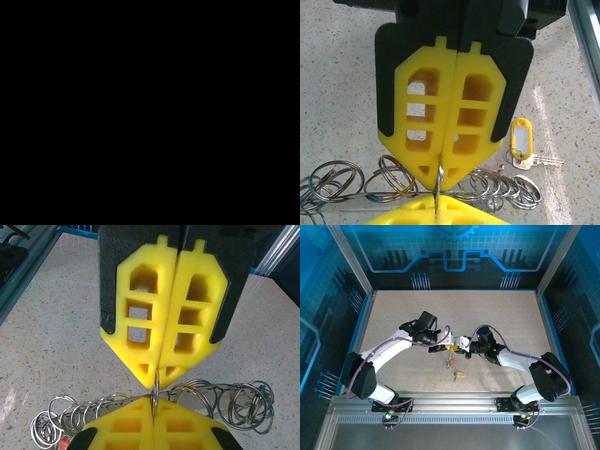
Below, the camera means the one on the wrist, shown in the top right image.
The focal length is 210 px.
The photo places the yellow-headed key at (521, 142) at a depth of 23.5 centimetres.
To center on the yellow-headed key at (521, 142), the arm must translate right.
